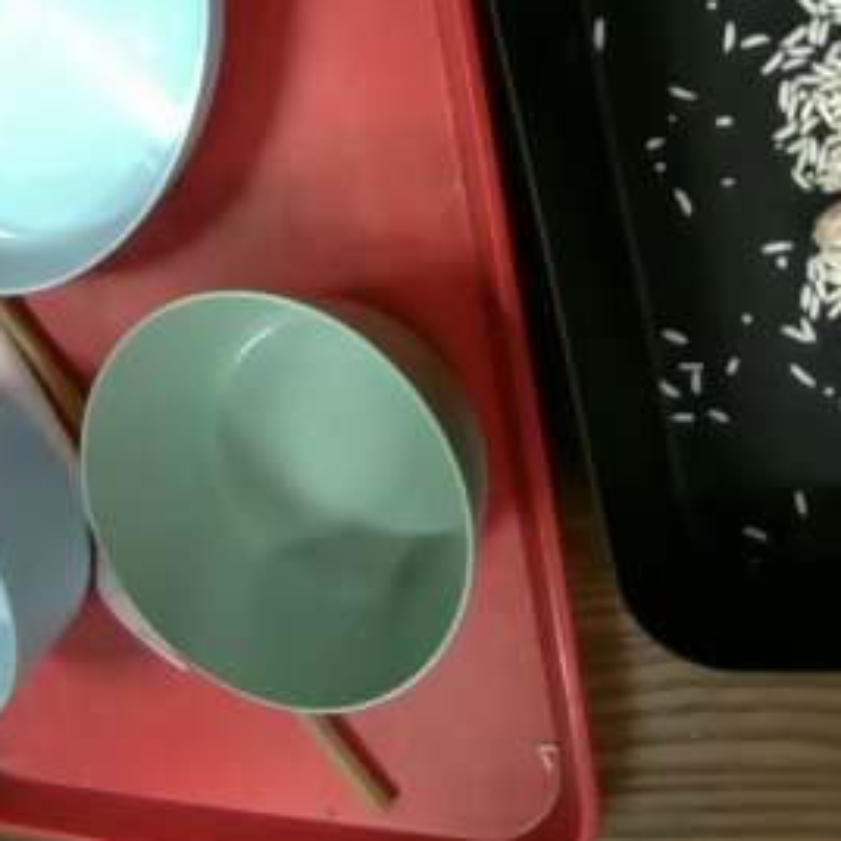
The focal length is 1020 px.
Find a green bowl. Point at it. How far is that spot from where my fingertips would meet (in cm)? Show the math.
Where the fingertips would meet: pixel (453, 670), depth ~ 9.5 cm
Green bowl: pixel (282, 429), depth ~ 31.3 cm
Forward = object depth - fingertip depth = 31.3 - 9.5 = 21.8 cm
Right of the fingertips ~ -5.3 cm
Down from the fingertips ~ 0.6 cm
Total distance = sqrt(forward**2 + right**2 + down**2) = sqrt(21.8**2 + (-5.3)**2 + 0.6**2) = 22.4 cm
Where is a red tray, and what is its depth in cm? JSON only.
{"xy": [336, 192], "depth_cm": 29.2}
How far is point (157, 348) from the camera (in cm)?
28.0
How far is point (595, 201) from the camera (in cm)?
25.5
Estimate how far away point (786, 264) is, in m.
0.248
